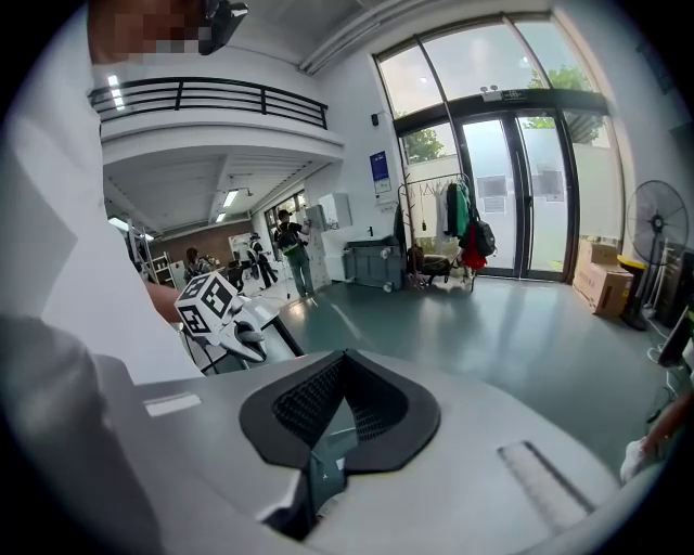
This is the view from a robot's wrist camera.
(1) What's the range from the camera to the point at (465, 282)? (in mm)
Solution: 2037 millimetres from the camera.
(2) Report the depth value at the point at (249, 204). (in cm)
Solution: Around 552.0 centimetres.
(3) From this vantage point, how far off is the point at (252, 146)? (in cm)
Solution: Around 171.4 centimetres.
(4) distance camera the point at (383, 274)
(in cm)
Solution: The camera is 258.5 centimetres from the point at (383, 274).
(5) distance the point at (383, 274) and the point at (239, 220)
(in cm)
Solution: Somewhere around 607.3 centimetres.
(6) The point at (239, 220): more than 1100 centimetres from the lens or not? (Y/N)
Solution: N
